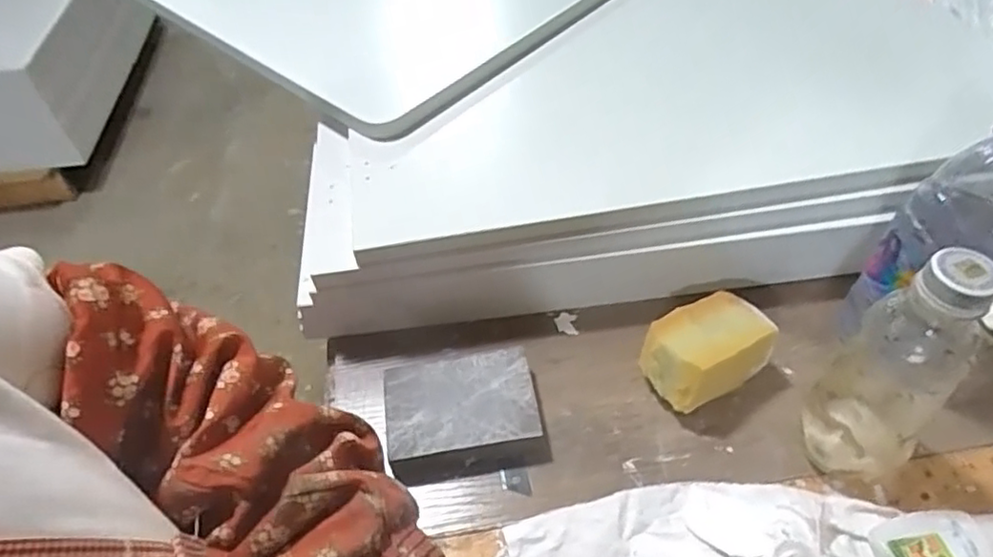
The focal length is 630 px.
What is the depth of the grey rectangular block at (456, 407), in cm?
42.4
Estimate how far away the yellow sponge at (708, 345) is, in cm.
42.8
